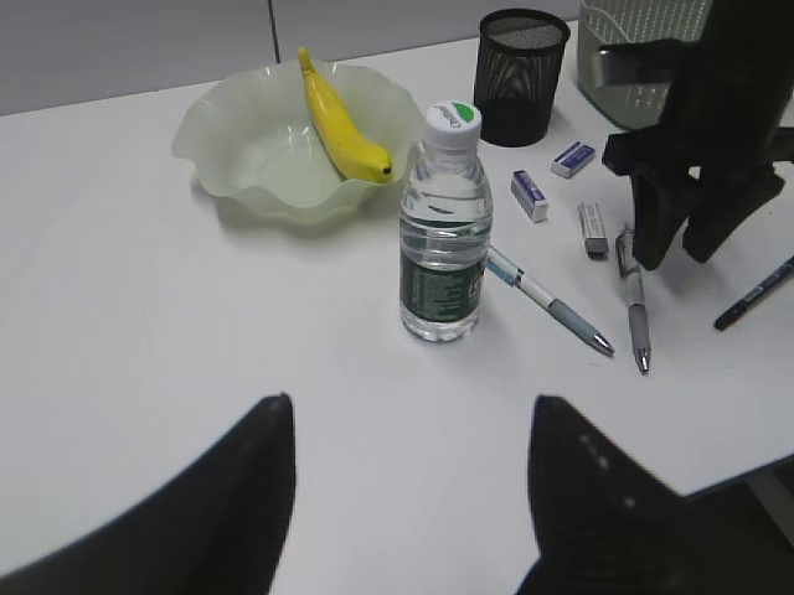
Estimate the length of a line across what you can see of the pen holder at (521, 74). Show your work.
True size ~ 7.5 cm
Edge pixels: (476, 74), (557, 82)
Apparent size = sqrt((557 - 476)**2 + (82 - 74)**2) = 81 px
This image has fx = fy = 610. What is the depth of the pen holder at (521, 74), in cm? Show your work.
Depth = focal length * true size / apparent size = 610 * 7.5 / 81 = 56.5 cm
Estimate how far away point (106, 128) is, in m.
0.617
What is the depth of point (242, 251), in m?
0.498
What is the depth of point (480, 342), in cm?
43.6
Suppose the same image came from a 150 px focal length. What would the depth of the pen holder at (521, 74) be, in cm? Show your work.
Depth = focal length * true size / apparent size = 150 * 7.5 / 81 = 13.9 cm
